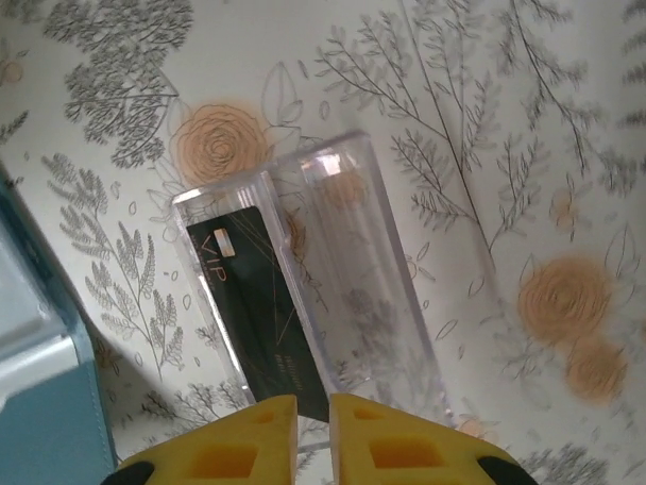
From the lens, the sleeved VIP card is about 15.2 cm away.
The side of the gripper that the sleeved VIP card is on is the left.
